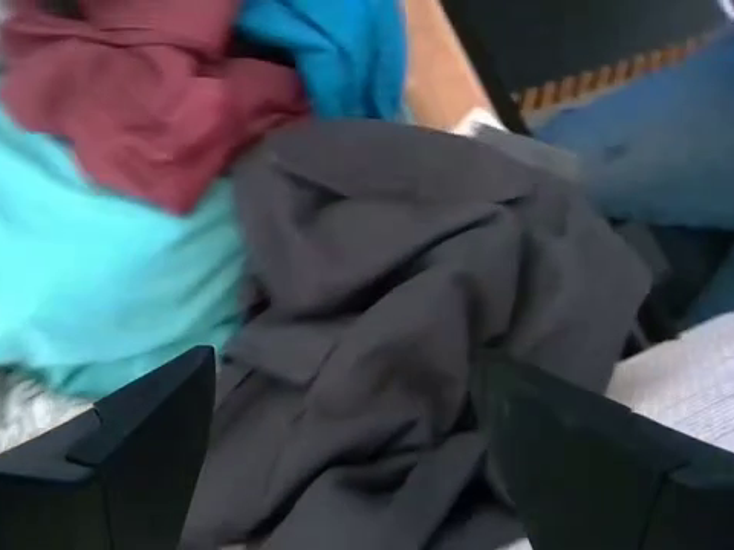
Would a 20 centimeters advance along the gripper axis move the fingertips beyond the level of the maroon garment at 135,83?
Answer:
yes
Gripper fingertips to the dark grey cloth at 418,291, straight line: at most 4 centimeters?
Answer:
no
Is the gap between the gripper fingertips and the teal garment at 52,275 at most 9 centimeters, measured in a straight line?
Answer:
no
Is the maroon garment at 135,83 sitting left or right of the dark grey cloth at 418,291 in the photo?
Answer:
left
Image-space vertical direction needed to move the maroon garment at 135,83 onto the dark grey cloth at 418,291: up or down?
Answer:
down
